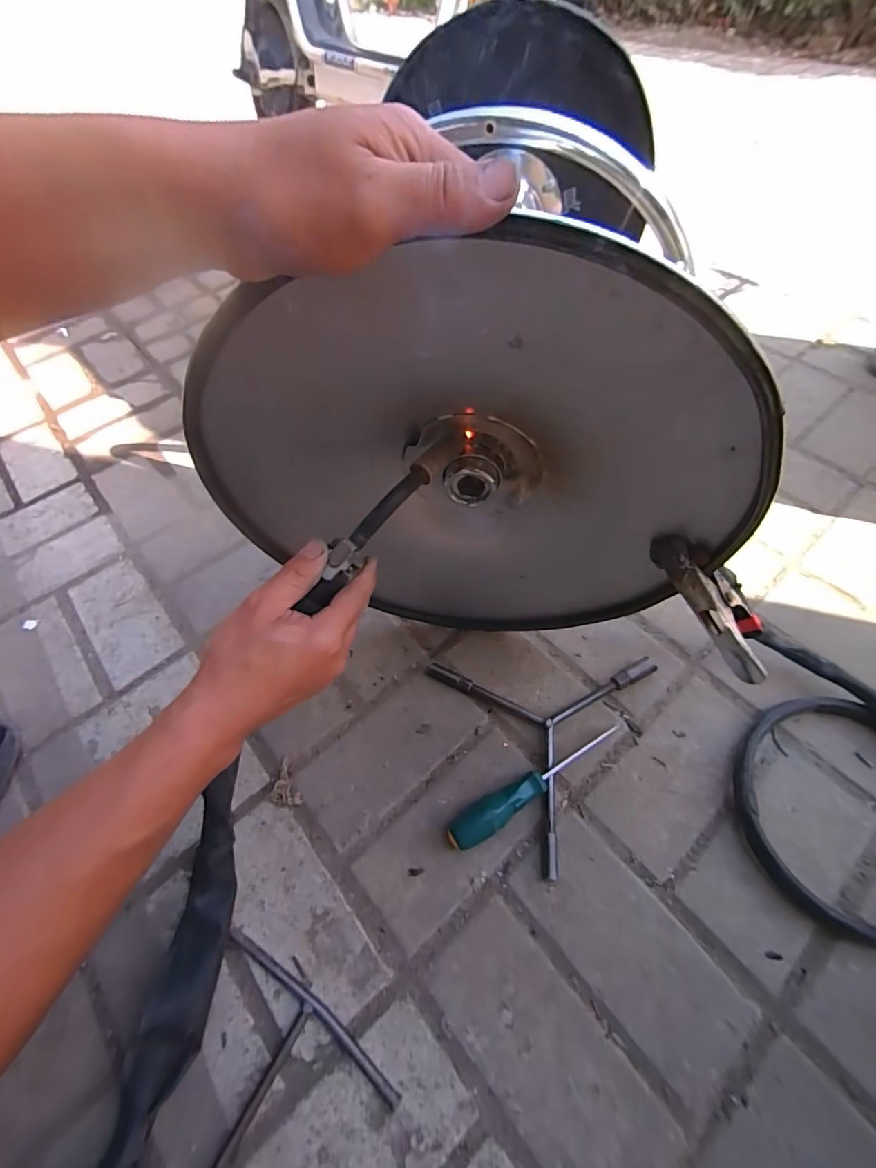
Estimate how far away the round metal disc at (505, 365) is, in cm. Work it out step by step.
Edges: (181, 417), (783, 417)
Actual size ≈ 47.9 cm
Apparent size = 783 − 181 = 602 px
Focal length ≈ 480 px
Distance = focal length × actual size ÷ apparent size = 480 × 47.9 ÷ 602 = 38.2 cm
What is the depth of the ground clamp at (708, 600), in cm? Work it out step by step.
Edges: (659, 535), (764, 682)
Actual size ≈ 15.6 cm
Apparent size = √((764 − 659)² + (682 − 535)²) = 181 px
Distance = focal length × actual size ÷ apparent size = 480 × 15.6 ÷ 181 = 41.4 cm
